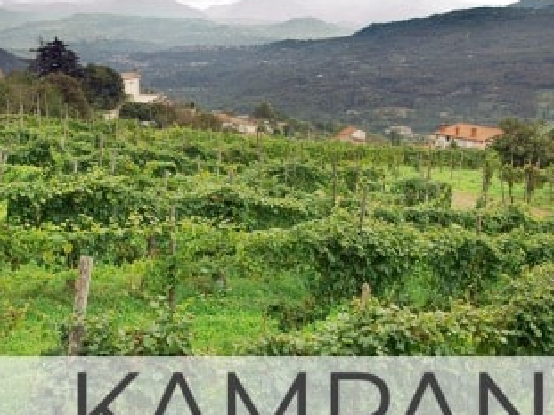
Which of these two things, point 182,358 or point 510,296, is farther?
point 510,296

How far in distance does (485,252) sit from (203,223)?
580 cm

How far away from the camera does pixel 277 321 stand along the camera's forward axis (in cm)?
1228

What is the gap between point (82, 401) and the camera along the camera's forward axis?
638 cm

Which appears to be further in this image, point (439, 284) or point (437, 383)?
point (439, 284)

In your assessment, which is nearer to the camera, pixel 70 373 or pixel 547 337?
pixel 70 373

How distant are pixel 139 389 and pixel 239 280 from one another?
945cm

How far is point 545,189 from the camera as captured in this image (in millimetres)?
41685

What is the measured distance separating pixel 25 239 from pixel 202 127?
59.4 meters

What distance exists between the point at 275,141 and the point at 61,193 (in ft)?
117

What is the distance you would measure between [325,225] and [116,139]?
2323 cm

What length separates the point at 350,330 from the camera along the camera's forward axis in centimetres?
738

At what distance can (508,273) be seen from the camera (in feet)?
47.0

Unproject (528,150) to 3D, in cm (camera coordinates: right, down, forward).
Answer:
(1632, -378, 4349)

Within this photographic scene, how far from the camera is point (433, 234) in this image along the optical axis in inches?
528

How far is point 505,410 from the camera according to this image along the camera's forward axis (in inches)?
346

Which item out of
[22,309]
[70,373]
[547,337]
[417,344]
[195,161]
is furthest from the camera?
[195,161]

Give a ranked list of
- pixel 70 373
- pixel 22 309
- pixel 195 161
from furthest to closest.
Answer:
pixel 195 161 > pixel 22 309 > pixel 70 373

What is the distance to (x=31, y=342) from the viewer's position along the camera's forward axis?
11000 mm

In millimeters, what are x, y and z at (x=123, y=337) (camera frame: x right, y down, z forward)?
(-1523, 1284, 6455)

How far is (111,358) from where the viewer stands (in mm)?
6293

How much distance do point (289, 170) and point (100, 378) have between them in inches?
861

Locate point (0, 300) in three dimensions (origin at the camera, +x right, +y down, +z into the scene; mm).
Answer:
(-5719, 1917, 13263)
